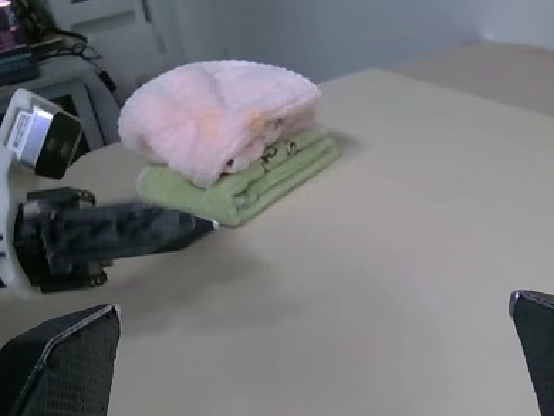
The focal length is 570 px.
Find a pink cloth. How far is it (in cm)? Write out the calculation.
Position in the image: (205, 119)
Endpoints: (140, 153), (297, 75)
Span in pixels = sqrt((297 - 140)^2 + (153 - 75)^2) = 175 px
Physical span ≈ 15.6 cm
Depth = focal length * physical span / span in pixels = 570 * 15.6 / 175 = 50.8 cm
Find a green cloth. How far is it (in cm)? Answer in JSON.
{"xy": [230, 202], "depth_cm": 46.6}
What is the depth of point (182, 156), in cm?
46.6
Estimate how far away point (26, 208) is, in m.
0.327
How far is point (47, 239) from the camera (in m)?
0.316
